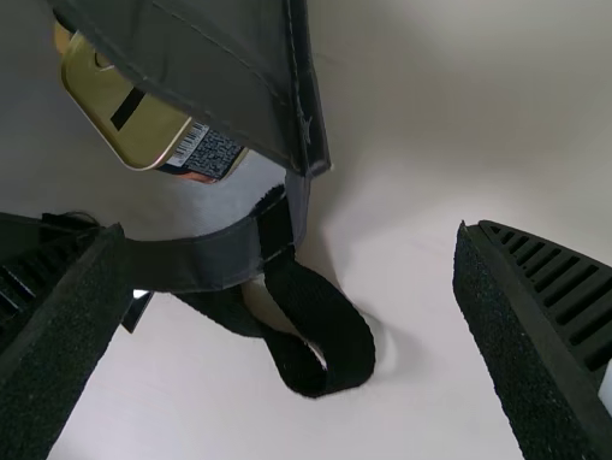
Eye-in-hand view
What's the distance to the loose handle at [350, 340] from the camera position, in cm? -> 20.4 cm.
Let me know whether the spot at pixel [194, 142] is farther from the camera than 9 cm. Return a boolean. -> True
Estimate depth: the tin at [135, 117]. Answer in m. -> 0.221 m.
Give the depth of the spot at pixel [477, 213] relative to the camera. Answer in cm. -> 18.9 cm.
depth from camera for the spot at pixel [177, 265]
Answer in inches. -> 9.7 in.
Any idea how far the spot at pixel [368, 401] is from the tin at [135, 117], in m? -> 0.165 m.
